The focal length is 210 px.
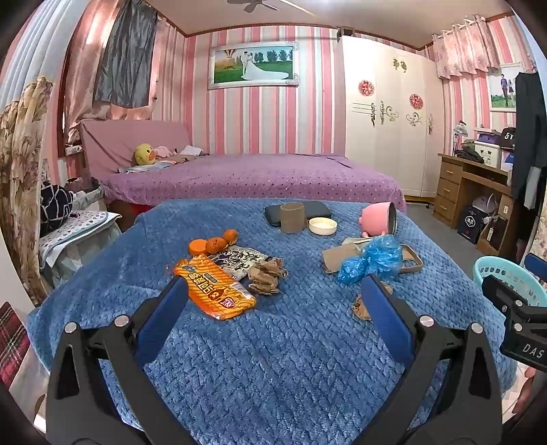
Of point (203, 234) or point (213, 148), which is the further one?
point (213, 148)

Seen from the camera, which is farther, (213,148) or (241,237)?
(213,148)

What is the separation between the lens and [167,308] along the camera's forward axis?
7.9 centimetres

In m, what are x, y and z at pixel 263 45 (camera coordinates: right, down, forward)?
(-0.146, -2.532, 2.351)

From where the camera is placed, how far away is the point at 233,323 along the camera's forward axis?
0.208 m

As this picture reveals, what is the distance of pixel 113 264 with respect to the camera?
28.7 cm

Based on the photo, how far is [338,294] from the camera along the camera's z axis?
0.857 ft

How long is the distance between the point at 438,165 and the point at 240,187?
277.4 cm

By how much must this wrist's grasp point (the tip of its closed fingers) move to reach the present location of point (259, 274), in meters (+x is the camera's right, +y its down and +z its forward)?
(-0.018, 0.040, 0.143)

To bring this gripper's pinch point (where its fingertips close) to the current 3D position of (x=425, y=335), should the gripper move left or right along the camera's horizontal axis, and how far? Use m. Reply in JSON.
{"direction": "right", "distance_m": 0.052}

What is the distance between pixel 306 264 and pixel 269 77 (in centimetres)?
304.6

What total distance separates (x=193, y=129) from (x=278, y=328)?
10.841 feet

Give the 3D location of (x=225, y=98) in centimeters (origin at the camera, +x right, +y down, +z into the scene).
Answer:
(-69.9, -175.0, 270.8)

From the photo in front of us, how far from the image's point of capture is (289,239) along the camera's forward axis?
0.415 metres

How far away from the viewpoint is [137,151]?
1646 mm

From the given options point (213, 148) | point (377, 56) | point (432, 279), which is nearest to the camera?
point (432, 279)

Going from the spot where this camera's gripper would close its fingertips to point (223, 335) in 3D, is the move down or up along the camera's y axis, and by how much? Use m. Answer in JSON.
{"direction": "down", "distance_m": 0.090}

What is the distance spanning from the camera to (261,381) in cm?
14.9

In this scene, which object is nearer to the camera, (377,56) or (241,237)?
(241,237)

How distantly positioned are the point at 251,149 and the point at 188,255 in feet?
9.325

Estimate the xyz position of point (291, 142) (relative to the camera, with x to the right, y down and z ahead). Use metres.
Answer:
(0.260, -1.076, 2.909)

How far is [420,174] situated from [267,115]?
2291mm

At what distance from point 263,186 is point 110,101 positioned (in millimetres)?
1576

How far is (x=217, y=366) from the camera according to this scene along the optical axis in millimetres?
162

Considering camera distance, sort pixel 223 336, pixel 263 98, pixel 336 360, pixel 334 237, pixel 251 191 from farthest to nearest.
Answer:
pixel 263 98 → pixel 251 191 → pixel 334 237 → pixel 223 336 → pixel 336 360

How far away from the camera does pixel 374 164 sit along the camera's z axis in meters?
2.344

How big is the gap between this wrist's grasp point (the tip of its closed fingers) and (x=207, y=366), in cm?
13.0
